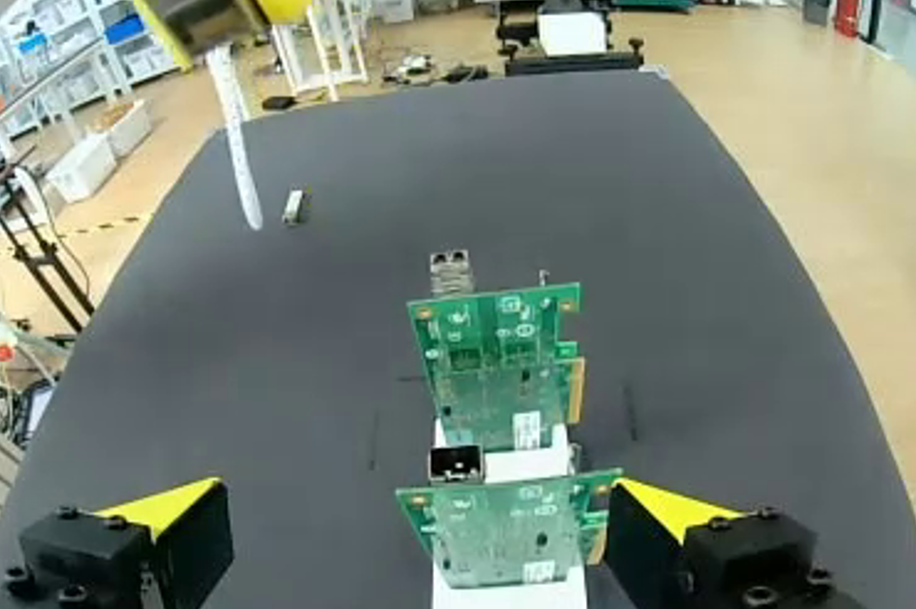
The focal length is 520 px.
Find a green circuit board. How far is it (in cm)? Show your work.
Position in the image: (506, 377)
Opposite edges: (427, 379), (582, 362)
Apparent size = √((582 − 427)² + (379 − 362)²) = 156 px
Actual size ≈ 6.8 cm
Distance from the camera = focal length × actual size / apparent size = 520 × 6.8 / 156 = 22.7 cm
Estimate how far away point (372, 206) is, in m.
0.510
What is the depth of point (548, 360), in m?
0.219
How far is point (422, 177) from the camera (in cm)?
53.5
